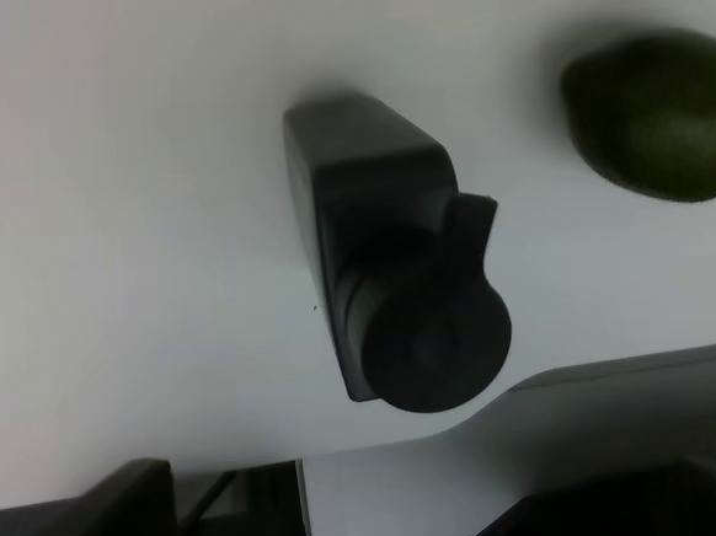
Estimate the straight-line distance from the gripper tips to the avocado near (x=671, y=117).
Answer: Around 174 mm
